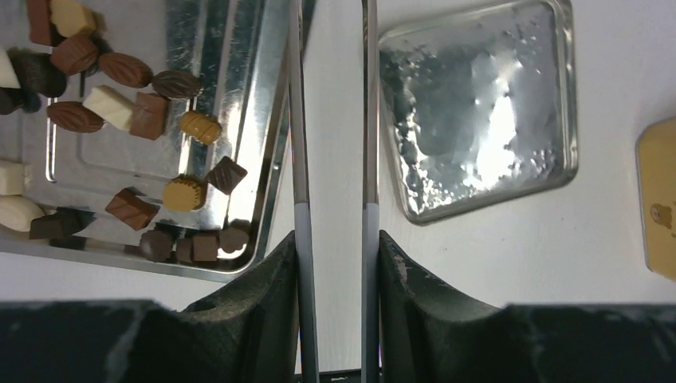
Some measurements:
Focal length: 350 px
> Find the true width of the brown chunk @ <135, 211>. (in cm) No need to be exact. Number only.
2
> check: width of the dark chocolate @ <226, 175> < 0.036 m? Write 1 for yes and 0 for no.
1
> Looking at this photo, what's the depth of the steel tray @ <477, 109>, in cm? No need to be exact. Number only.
32
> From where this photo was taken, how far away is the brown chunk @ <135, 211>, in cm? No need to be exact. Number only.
29
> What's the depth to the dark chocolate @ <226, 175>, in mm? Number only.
300
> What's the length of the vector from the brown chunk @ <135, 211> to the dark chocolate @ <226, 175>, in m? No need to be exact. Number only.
0.08
